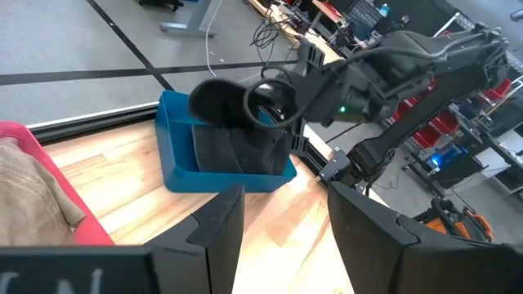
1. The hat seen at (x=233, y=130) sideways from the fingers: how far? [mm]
left: 67 mm
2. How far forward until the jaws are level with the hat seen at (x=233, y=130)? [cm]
about 36.8 cm
